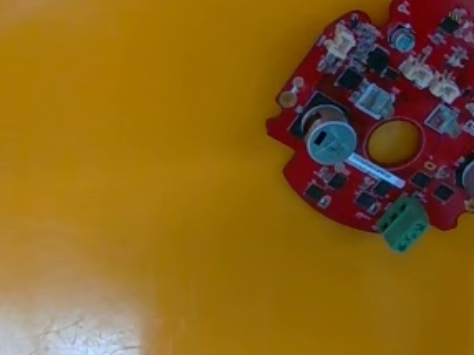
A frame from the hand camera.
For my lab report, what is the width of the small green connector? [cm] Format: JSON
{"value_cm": 1.8}
